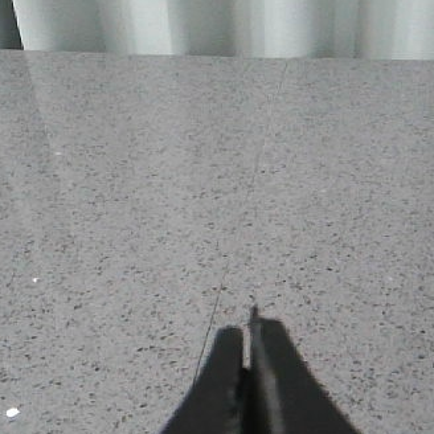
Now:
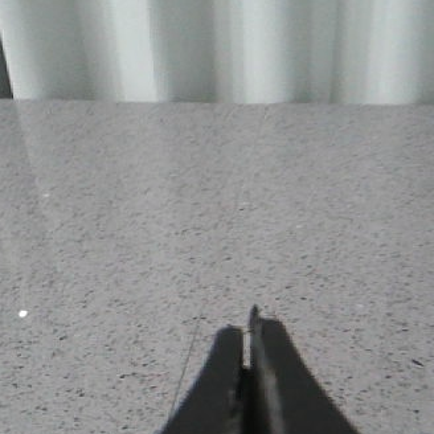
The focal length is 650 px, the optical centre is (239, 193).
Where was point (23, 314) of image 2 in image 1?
[35, 280]
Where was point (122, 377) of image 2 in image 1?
[139, 351]
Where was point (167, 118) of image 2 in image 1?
[183, 72]
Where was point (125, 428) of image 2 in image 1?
[143, 406]
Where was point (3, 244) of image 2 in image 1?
[14, 205]
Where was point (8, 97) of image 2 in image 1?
[17, 48]
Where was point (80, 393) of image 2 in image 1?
[95, 367]
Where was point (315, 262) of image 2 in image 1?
[341, 230]
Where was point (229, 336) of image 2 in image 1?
on the gripper
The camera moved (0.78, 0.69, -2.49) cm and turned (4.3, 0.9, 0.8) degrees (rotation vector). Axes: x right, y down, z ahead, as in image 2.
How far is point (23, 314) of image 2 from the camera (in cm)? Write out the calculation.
In image 1: (35, 280)
Lens distortion: small
Without the rotation = (35, 280) rotated by (-4.3, -0.9, -0.8) degrees = (23, 334)
Disparity in y = 334 - 314 = 20 px
Pixels from centre = 334 - 193 = 141 px
Depth = (focal length × move down - pixels from centre × move ahead) / disparity = (650 × 0.69 - 141 × (-2.49)) / 20 = (448.5 - (-351.09)) / 20 = 799.59 / 20 = 40.0 cm
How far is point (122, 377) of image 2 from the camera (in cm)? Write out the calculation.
In image 1: (139, 351)
Lens distortion: small
Without the rotation = (139, 351) rotated by (-4.3, -0.9, -0.8) degrees = (129, 406)
Disparity in y = 406 - 377 = 29 px
Pixels from centre = 406 - 193 = 213 px
Depth = (focal length × move down - pixels from centre × move ahead) / disparity = (650 × 0.69 - 213 × (-2.49)) / 29 = (448.5 - (-530.37)) / 29 = 978.87 / 29 = 33.8 cm
